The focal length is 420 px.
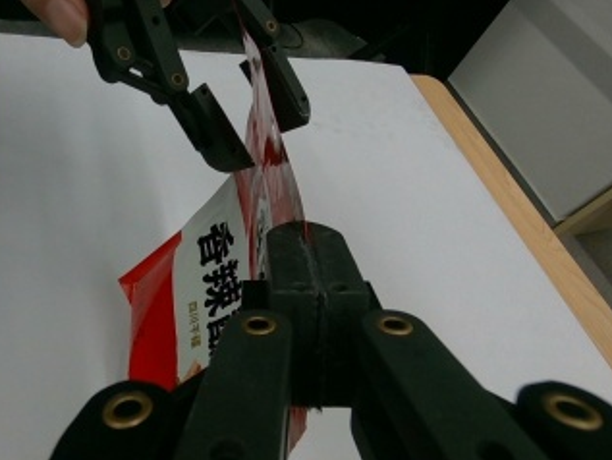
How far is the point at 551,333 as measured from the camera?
1.338 ft

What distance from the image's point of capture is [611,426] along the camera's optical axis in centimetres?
5.6

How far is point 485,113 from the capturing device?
5.257 ft

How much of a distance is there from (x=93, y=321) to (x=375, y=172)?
0.310 metres

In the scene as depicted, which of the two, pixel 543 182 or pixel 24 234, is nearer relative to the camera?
pixel 24 234

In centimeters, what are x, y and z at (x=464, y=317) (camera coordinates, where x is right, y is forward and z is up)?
(13.8, 38.3, -7.7)

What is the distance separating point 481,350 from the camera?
0.369 metres

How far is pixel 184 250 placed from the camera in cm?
22.0

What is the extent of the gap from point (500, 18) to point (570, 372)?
142.6 centimetres

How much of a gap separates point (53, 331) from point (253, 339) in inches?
9.79

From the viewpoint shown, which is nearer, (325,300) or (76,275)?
(325,300)

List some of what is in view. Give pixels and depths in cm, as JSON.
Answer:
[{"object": "red foil", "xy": [203, 279], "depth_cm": 20.3}]

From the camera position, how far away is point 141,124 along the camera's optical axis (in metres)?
0.381

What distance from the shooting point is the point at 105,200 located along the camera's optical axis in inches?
12.72

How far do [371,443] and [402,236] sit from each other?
0.353m

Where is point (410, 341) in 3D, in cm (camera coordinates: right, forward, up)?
(1.6, 6.9, -1.8)

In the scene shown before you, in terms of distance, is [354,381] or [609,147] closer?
[354,381]

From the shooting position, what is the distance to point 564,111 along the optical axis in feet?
4.558
